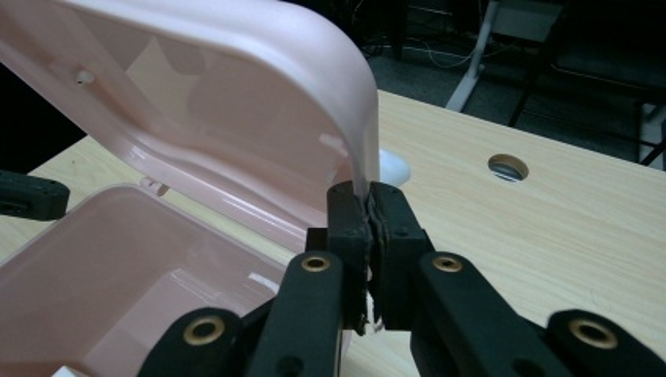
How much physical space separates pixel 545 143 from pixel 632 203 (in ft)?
0.396

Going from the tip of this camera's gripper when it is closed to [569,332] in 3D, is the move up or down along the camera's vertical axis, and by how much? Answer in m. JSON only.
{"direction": "down", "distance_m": 0.017}

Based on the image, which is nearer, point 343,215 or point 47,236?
point 343,215

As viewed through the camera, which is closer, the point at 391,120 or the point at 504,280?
the point at 504,280

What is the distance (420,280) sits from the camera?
6.9cm

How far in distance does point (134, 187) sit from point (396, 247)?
0.242 meters

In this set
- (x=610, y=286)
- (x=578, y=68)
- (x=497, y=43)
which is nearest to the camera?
(x=610, y=286)

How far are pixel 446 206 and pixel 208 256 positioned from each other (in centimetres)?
26.5

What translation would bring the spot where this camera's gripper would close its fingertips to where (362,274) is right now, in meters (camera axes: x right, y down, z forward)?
(-0.002, 0.014, -0.033)

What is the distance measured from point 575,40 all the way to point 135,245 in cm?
132.2

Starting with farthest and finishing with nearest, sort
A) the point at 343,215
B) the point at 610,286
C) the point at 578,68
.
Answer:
the point at 578,68 → the point at 610,286 → the point at 343,215

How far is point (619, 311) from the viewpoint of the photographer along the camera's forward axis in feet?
1.032

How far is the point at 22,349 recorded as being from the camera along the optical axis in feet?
0.792

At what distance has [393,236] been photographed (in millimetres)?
77

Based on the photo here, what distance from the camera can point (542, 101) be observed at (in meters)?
1.576

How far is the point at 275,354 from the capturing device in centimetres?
4.9

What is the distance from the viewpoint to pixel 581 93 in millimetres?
1607

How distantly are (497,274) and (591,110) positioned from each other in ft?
5.287

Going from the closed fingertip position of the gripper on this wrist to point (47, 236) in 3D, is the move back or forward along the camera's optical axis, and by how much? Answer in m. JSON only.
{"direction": "forward", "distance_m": 0.118}

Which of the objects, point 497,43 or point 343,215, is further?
point 497,43

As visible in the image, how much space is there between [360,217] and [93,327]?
1.028 feet

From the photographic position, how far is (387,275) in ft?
0.256

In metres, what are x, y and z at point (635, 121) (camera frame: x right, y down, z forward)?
(1.313, -0.287, 1.469)

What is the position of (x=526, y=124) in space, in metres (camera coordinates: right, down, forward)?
(0.851, -0.276, 1.486)

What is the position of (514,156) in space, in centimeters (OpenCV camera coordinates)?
(24.1, -4.2, 45.1)

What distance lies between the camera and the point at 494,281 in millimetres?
335

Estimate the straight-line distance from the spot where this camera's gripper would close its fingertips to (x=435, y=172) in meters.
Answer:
0.346
